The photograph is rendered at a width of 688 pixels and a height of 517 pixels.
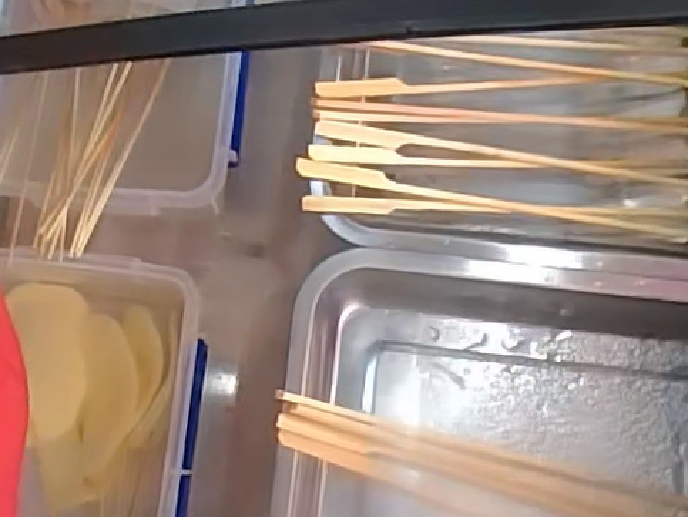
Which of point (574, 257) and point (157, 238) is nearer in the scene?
point (574, 257)

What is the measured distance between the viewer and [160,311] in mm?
581

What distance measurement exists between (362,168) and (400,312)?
3.74 inches

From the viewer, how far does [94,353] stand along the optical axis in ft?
1.809

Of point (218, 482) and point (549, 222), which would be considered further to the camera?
point (218, 482)

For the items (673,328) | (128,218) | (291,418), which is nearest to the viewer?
(291,418)

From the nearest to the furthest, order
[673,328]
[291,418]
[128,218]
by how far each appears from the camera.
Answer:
1. [291,418]
2. [673,328]
3. [128,218]

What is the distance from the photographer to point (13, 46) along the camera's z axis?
446 mm

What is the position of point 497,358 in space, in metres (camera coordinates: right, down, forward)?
(0.095, 0.062, 0.520)

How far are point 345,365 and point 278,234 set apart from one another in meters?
0.155

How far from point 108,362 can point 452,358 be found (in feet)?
0.748

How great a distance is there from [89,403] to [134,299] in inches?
3.16

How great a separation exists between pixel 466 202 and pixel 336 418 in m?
0.150

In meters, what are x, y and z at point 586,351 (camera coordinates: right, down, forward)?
(0.149, 0.057, 0.521)

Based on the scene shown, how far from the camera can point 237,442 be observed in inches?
26.33

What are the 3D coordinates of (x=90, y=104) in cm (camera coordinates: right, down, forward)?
(-17.0, -10.3, 54.4)

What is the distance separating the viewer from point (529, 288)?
48.5 cm

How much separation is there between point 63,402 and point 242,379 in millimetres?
159

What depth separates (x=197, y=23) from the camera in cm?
39.8

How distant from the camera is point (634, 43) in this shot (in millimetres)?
523

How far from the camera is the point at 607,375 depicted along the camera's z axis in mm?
520

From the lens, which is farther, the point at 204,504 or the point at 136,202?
the point at 204,504

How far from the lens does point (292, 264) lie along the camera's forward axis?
635mm
